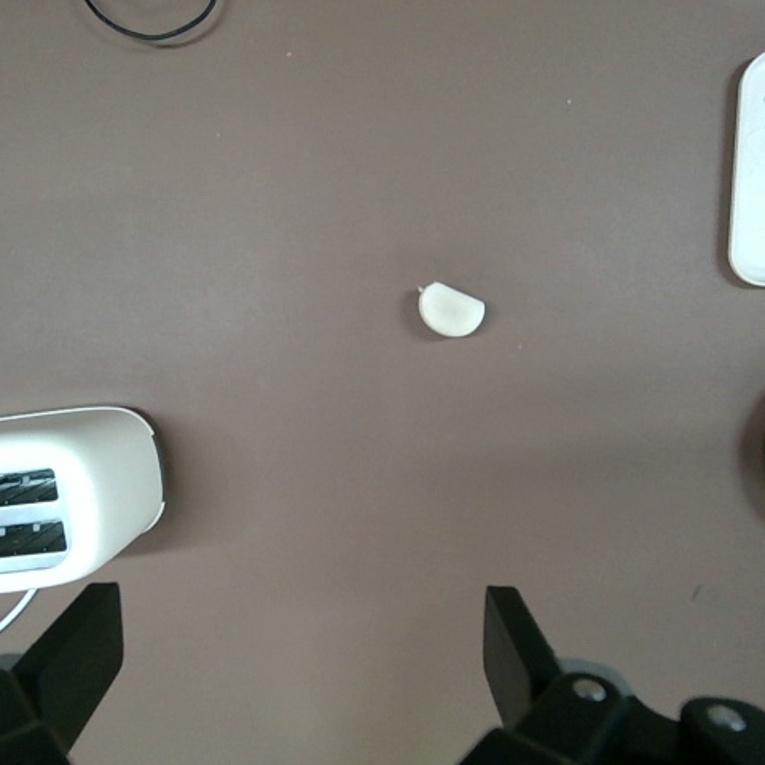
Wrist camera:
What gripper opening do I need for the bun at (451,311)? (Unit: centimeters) 4.6cm.
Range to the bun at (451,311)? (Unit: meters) 0.597m.
